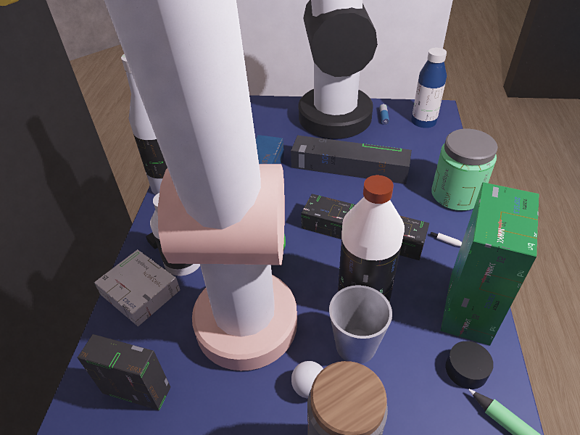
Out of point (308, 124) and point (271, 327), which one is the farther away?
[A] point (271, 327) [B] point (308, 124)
B
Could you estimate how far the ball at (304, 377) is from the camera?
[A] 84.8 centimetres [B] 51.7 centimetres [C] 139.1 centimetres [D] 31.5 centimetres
B
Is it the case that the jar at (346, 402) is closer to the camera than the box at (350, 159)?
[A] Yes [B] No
A
